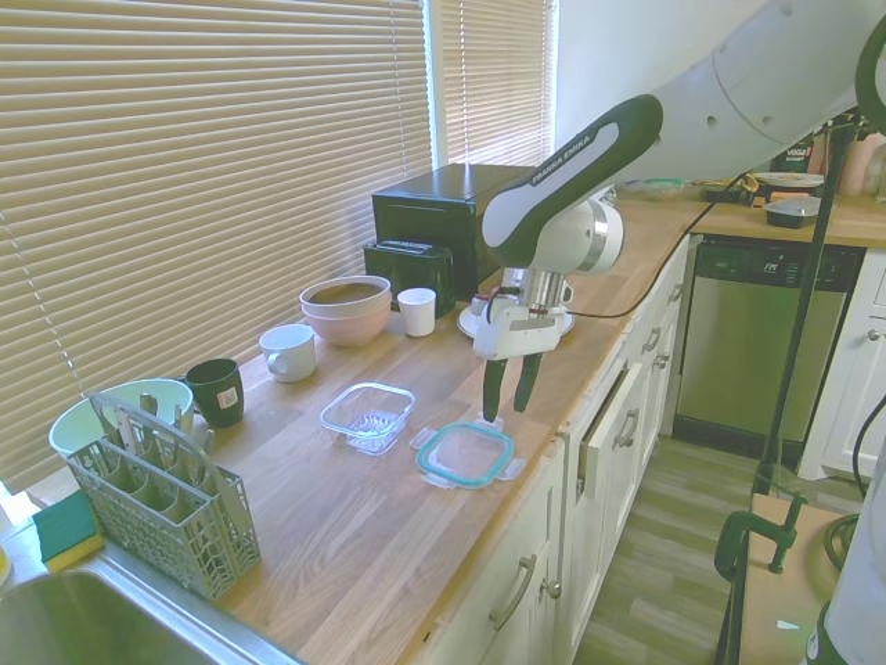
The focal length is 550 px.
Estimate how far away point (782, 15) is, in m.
0.405
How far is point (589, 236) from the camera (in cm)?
64.4
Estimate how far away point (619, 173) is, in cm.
52.0
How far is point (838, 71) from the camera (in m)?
0.397
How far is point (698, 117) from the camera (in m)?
0.467
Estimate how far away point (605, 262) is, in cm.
66.9
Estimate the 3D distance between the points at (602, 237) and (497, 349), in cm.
19.4
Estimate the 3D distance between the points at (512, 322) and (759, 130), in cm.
37.0
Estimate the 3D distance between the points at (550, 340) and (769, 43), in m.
0.494
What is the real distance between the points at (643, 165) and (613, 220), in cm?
15.8
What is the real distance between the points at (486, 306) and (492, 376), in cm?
10.5
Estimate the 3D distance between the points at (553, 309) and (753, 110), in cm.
40.5
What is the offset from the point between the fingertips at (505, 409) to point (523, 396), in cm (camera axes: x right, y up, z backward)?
3.1, 1.6, -2.6
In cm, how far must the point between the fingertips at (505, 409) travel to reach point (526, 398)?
4.4
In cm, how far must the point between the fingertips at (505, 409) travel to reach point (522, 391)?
4.6
